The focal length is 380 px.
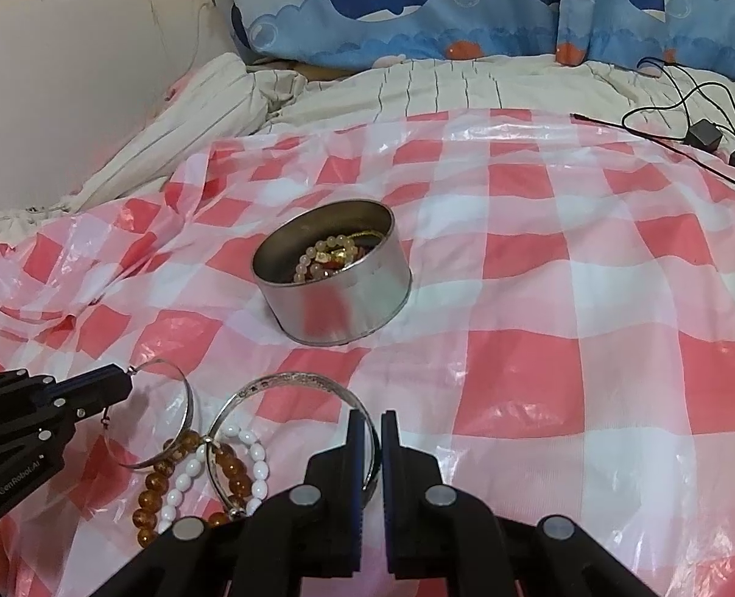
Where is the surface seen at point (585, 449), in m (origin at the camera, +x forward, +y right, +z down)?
(0.117, 0.084, 0.056)

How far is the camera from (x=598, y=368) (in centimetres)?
14.1

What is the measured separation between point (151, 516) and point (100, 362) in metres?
0.137

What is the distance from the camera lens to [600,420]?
12.3cm

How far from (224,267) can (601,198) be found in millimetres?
316

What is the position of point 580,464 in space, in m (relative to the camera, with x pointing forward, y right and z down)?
(0.114, 0.080, 0.061)

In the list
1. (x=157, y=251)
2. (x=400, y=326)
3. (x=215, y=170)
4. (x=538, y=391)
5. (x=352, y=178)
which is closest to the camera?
(x=538, y=391)

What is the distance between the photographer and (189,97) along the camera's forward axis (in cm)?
62.8

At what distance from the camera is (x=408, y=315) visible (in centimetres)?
22.2

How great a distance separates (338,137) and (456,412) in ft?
1.462

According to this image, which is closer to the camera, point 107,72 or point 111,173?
point 111,173

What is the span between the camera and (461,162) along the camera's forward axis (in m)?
0.372

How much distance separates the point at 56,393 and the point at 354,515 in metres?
0.178

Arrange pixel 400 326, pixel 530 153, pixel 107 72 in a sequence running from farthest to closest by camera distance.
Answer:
pixel 107 72 → pixel 530 153 → pixel 400 326

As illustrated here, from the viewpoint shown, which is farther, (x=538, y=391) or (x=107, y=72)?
(x=107, y=72)

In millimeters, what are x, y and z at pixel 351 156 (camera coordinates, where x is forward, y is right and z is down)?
(474, -22, -189)

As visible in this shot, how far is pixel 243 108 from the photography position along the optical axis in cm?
66.6

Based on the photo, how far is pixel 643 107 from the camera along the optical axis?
16.67 inches

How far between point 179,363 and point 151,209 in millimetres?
352

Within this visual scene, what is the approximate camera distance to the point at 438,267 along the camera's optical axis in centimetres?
24.8

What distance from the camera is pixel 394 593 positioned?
0.105 meters

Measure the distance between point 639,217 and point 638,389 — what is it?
15.2 cm

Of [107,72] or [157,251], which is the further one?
[107,72]
